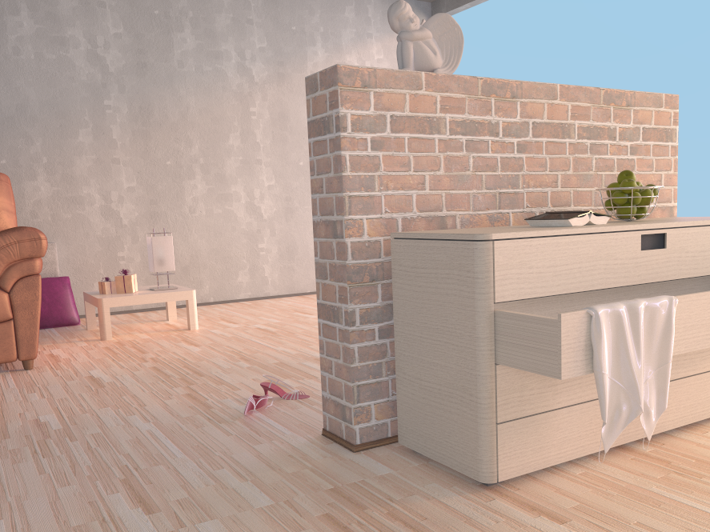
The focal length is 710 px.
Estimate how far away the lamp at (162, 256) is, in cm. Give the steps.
Endpoints: (155, 232), (159, 289)
Actual size ≈ 35.2 cm
Apparent size = sqrt((159 - 155)^2 + (289 - 232)^2) = 57 px
Depth = focal length * actual size / apparent size = 710 * 35.2 / 57 = 438.5 cm
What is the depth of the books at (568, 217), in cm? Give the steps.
Endpoints: (526, 220), (610, 217)
Actual size ≈ 23.5 cm
Apparent size = sqrt((610 - 526)^2 + (220 - 217)^2) = 84 px
Depth = focal length * actual size / apparent size = 710 * 23.5 / 84 = 198.6 cm
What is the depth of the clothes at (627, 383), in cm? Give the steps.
Endpoints: (635, 299), (648, 440)
Actual size ≈ 32.5 cm
Apparent size = sqrt((648 - 635)^2 + (440 - 299)^2) = 142 px
Depth = focal length * actual size / apparent size = 710 * 32.5 / 142 = 162.5 cm
